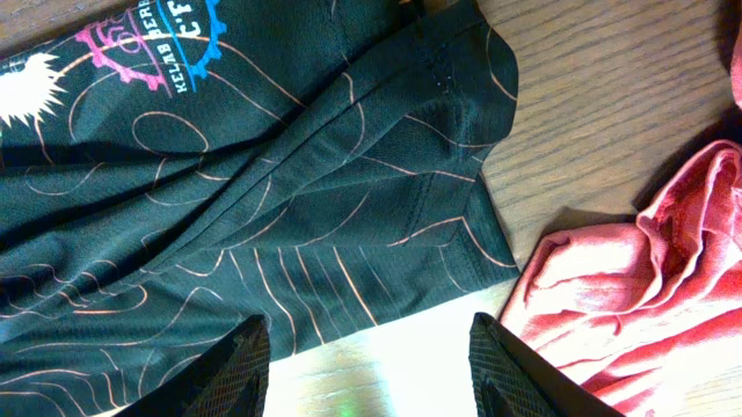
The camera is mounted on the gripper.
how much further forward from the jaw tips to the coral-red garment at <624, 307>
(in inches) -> 2.7
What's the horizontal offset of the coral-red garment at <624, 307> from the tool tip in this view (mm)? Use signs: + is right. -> 121
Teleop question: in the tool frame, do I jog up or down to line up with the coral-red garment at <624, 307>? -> down
